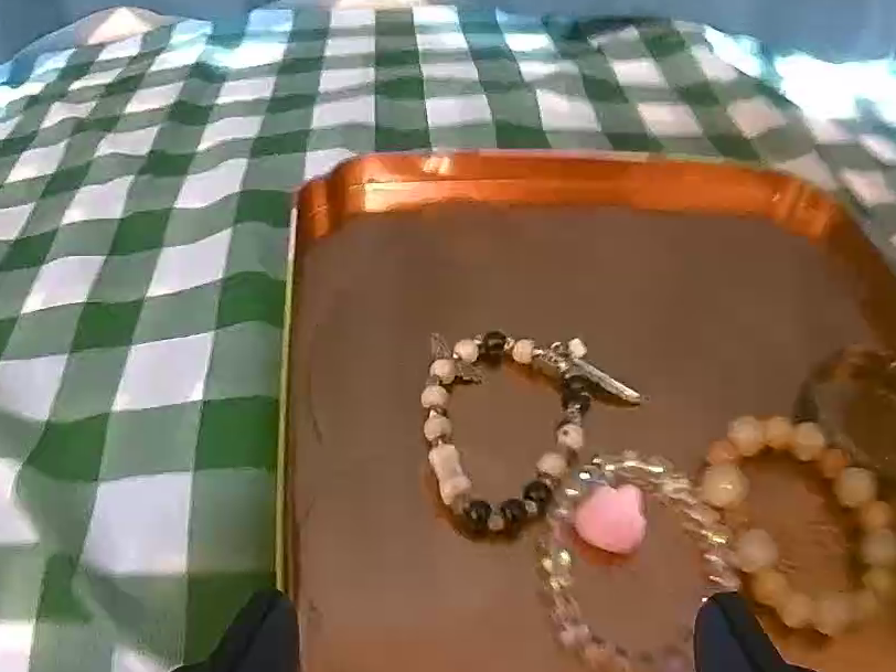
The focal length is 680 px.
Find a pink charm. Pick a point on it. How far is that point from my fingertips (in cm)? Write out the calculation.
Where the fingertips would meet: at (491, 594), depth ≈ 13.1 cm
Pink charm: at (609, 520), depth ≈ 18.4 cm
Forward = object depth − fingertip depth = 18.4 − 13.1 = 5.3 cm
Right of the fingertips ≈ 3.2 cm
Down from the fingertips ≈ -0.7 cm
Total distance = √(forward² + right² + down²) = √(5.3² + 3.2² + (-0.7)²) = 6.2 cm
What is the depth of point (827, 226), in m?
0.294
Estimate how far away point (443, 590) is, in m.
0.174
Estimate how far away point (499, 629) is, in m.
0.168
